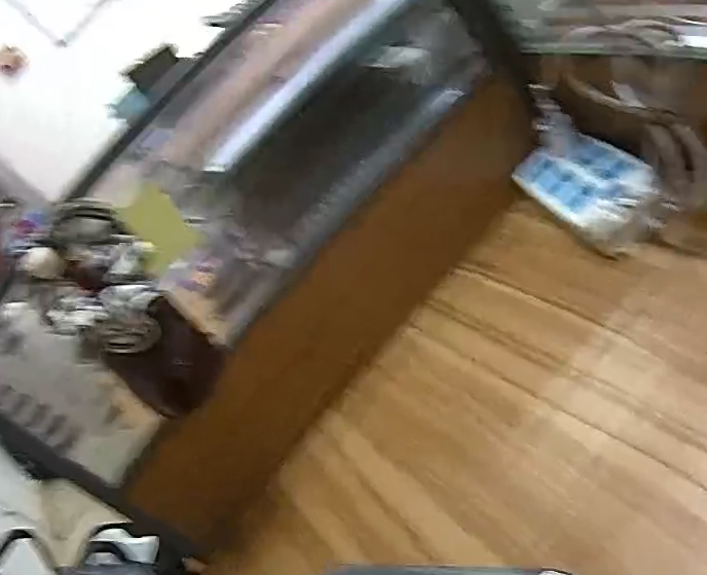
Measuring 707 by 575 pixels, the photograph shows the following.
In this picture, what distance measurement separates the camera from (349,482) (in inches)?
27.32

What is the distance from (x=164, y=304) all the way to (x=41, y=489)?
3.365 m

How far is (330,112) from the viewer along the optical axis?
746 millimetres

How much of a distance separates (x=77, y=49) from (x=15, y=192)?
2.326ft

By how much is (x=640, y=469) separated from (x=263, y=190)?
0.436 metres

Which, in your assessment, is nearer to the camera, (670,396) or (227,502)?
(670,396)

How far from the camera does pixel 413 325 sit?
791 mm

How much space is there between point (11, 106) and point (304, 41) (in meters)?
3.098

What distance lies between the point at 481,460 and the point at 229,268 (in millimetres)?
304

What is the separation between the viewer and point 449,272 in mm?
810

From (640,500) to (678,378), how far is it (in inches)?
4.07

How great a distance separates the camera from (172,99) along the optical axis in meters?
0.676

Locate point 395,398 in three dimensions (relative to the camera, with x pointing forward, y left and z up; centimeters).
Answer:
(73.2, -4.0, -10.7)

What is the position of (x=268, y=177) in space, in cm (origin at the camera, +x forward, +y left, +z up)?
(73.8, 8.3, 10.8)

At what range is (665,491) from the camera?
0.472 m

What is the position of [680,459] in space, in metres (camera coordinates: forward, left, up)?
(0.480, -0.224, -0.113)

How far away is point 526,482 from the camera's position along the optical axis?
556 mm

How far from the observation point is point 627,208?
65.0 cm

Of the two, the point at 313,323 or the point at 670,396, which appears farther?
the point at 313,323

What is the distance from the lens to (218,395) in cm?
73.3

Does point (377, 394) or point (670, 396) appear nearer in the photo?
point (670, 396)
